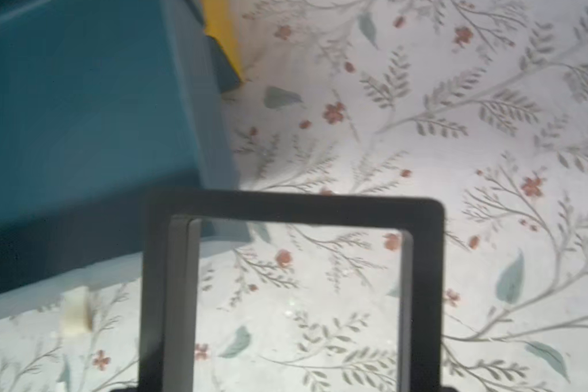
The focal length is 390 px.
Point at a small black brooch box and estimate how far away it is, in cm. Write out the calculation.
Location: (294, 214)
Edges: (138, 359), (441, 373)
Span in the image = sqrt((441 - 138)^2 + (373 - 359)^2) = 303 px
Actual span ≈ 6.9 cm
Depth = focal length * actual span / span in the image = 390 * 6.9 / 303 = 8.9 cm
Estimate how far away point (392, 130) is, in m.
0.286
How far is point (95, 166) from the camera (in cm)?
24.4
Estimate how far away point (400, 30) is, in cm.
30.0
